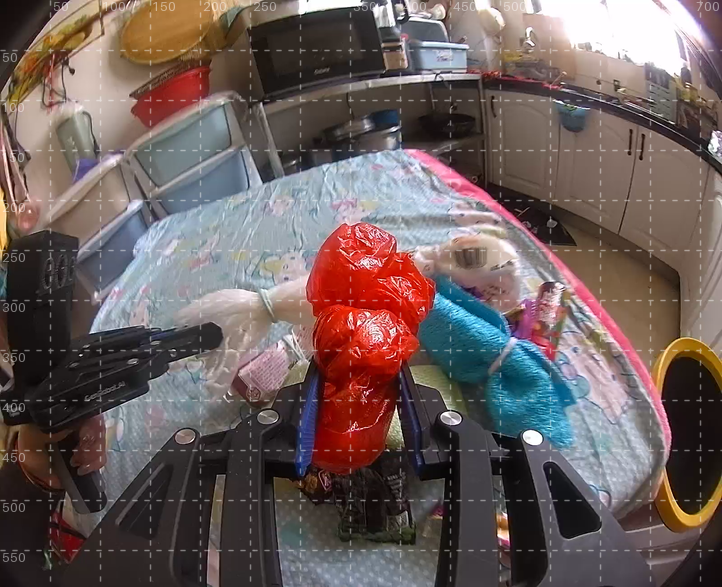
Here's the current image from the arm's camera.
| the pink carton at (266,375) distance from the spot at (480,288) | 8 inches |
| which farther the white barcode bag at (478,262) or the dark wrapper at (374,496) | the white barcode bag |
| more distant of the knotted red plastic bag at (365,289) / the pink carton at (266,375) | the pink carton |
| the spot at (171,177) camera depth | 25 inches |
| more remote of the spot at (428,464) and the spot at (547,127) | the spot at (547,127) |
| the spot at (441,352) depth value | 8 inches |
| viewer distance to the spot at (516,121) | 41 inches |
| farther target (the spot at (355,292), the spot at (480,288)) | the spot at (480,288) |
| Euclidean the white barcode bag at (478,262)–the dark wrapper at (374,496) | 8 inches |
